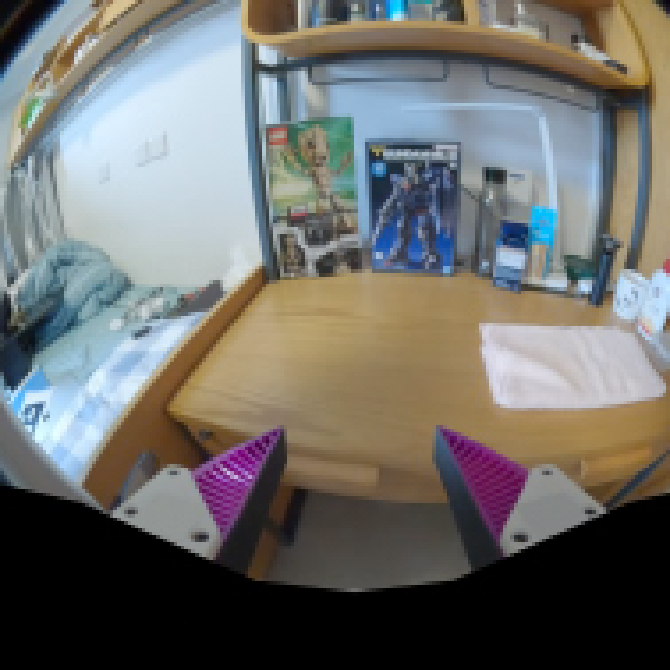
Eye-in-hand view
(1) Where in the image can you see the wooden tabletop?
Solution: (366, 395)
